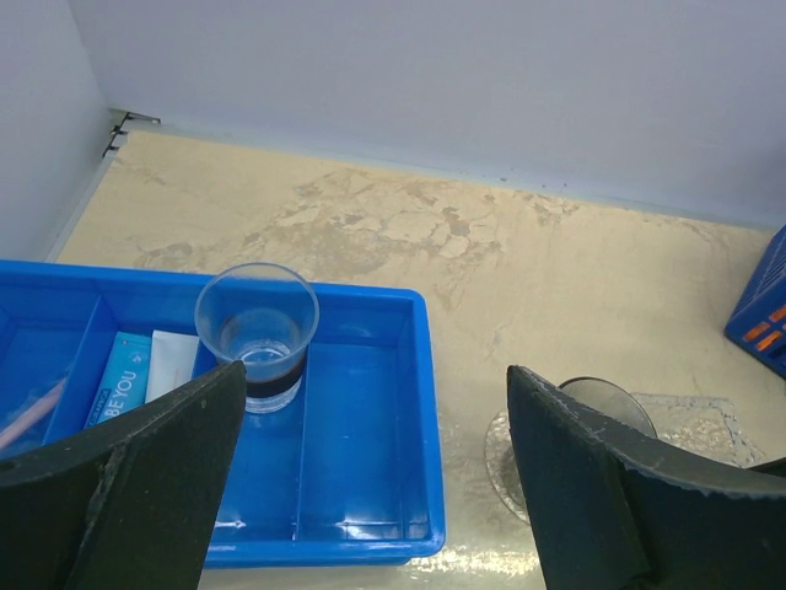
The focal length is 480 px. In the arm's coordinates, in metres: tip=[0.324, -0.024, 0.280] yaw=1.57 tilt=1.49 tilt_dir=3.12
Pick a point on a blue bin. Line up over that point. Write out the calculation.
Blue bin: at (334, 484)
Spot straight below the gripper: (329, 541)
Gap right in the image: about 0.001 m
Gap up in the image: about 0.041 m
Image right, in the arm's axes = (cos(yaw), sin(yaw)) = (cos(1.57), sin(1.57)) = (0.001, 1.000)
Image up, in the arm's axes = (-sin(yaw), cos(yaw)) = (-1.000, 0.001)
Move = gap right * image right + gap up * image up = 0.001 * (0.001, 1.000) + 0.041 * (-1.000, 0.001) = (-0.041, 0.001) m
Target = tip + move = (0.324, -0.024) + (-0.041, 0.001) = (0.283, -0.023) m
Length of the move = sqrt((-0.041)^2 + 0.001^2) = 0.041 m
Lined up before moving (within 0.02 m)? 0.041 >= 0.02, so no
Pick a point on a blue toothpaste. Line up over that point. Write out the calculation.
Blue toothpaste: at (124, 381)
Spot straight below the gripper: (329, 541)
Gap right in the image: about -0.169 m
Gap up in the image: about 0.104 m
Image right, in the arm's axes = (cos(yaw), sin(yaw)) = (cos(1.57), sin(1.57)) = (0.001, 1.000)
Image up, in the arm's axes = (-sin(yaw), cos(yaw)) = (-1.000, 0.001)
Move = gap right * image right + gap up * image up = -0.169 * (0.001, 1.000) + 0.104 * (-1.000, 0.001) = (-0.104, -0.169) m
Target = tip + move = (0.324, -0.024) + (-0.104, -0.169) = (0.220, -0.193) m
Length of the move = sqrt((-0.104)^2 + (-0.169)^2) = 0.198 m
Lined up before moving (within 0.02 m)? 0.198 >= 0.02, so no
